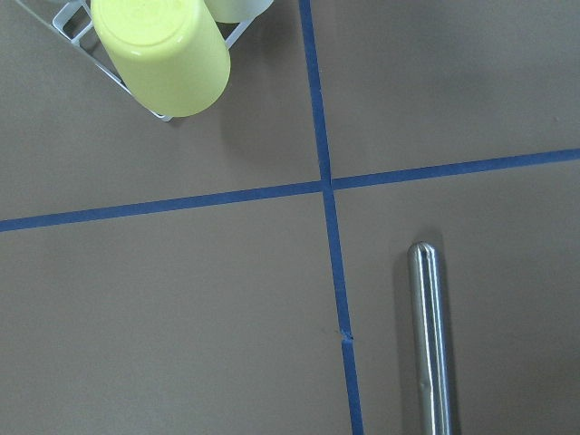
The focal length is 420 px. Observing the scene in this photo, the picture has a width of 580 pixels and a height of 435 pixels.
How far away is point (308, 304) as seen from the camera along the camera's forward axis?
37.3 centimetres

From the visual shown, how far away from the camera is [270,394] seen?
0.374 meters

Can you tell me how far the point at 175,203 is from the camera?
375 millimetres

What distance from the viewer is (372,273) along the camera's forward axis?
14.61 inches

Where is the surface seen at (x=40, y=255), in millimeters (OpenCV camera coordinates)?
(-225, 32, 379)

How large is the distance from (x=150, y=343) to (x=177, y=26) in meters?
0.271

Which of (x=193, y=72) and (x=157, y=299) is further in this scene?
(x=157, y=299)

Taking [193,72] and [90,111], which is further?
[90,111]

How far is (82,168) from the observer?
1.238ft

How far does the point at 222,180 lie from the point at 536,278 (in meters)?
0.289

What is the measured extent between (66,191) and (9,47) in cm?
14.1

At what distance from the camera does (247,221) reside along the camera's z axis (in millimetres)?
374

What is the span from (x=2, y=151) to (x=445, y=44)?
40.7cm

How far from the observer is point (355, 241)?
1.218 ft

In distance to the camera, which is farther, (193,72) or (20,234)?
(20,234)

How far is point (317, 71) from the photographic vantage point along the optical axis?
0.372 m

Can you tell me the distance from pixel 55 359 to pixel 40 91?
0.795 feet

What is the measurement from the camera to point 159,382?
0.376 m

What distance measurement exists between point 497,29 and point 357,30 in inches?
4.80

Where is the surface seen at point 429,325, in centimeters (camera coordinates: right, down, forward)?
(11.7, 9.0, 35.7)

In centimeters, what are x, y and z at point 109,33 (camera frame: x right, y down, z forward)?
(-9.3, -9.6, 21.6)
